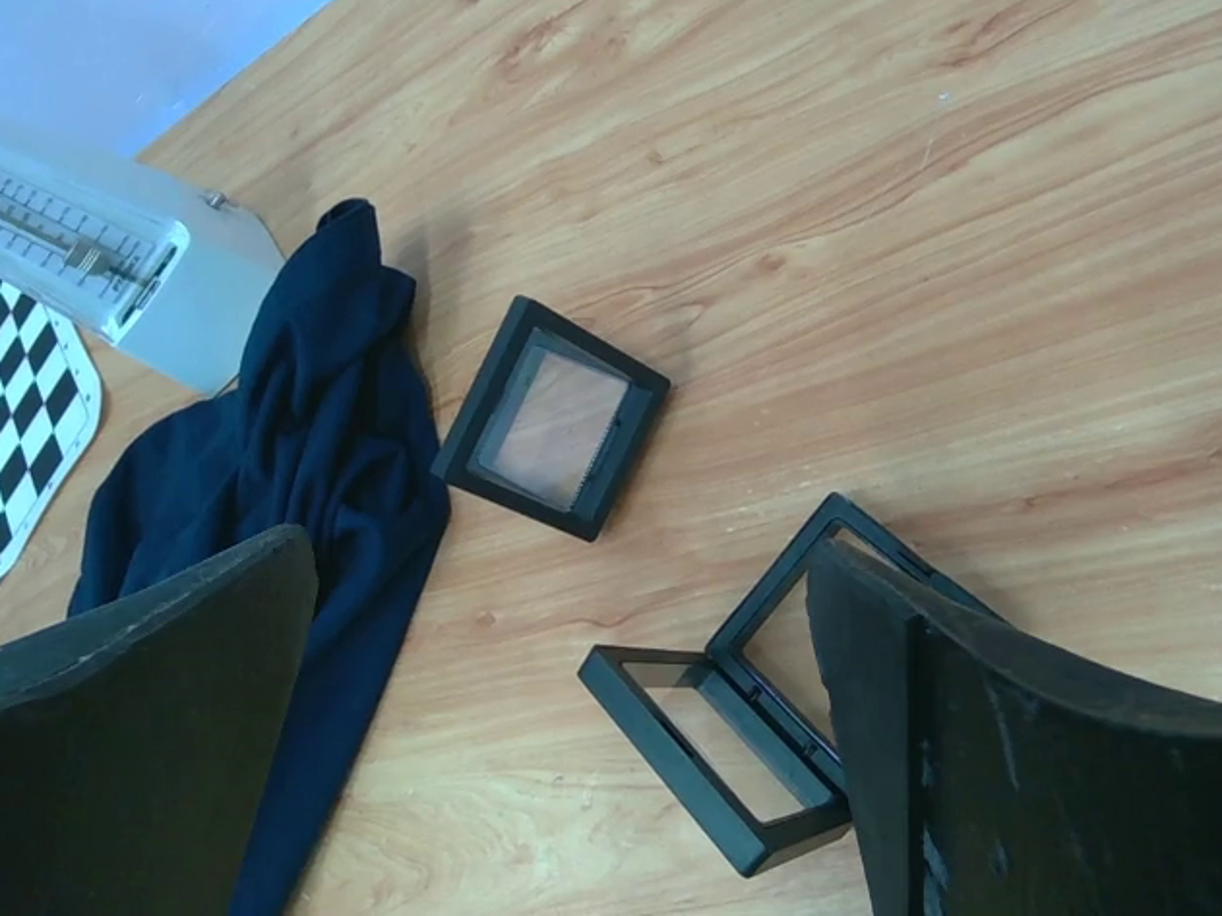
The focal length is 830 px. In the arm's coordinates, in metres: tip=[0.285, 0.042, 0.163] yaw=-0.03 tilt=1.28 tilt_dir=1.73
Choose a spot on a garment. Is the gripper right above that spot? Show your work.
Garment: at (310, 446)
Going straight down, the gripper lands at: (824, 636)
Offset right in the image ~ -0.210 m
Offset up in the image ~ 0.094 m
Image right, in the arm's axes = (cos(yaw), sin(yaw)) = (cos(-0.03), sin(-0.03)) = (1.000, -0.030)
Image up, in the arm's axes = (-sin(yaw), cos(yaw)) = (0.030, 1.000)
Move = offset right * image right + offset up * image up = -0.210 * (1.000, -0.030) + 0.094 * (0.030, 1.000) = (-0.207, 0.100) m
Goal = tip + move = (0.285, 0.042) + (-0.207, 0.100) = (0.078, 0.142) m
Length of the move = sqrt((-0.207)**2 + 0.100**2) = 0.230 m
Lined up (within 0.02 m)? 0.230 >= 0.02, so no
